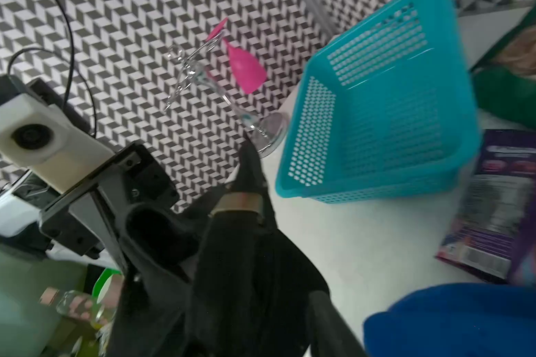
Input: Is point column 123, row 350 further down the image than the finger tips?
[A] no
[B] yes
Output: [B] yes
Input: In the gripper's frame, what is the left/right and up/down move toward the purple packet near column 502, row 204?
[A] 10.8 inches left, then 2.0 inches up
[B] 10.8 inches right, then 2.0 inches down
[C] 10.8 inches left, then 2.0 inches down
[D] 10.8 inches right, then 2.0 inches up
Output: [B] 10.8 inches right, then 2.0 inches down
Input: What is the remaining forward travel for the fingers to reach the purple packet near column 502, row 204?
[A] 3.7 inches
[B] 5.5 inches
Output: [B] 5.5 inches
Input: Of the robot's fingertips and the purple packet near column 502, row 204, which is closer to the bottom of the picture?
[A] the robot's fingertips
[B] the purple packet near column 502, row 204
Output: [A] the robot's fingertips
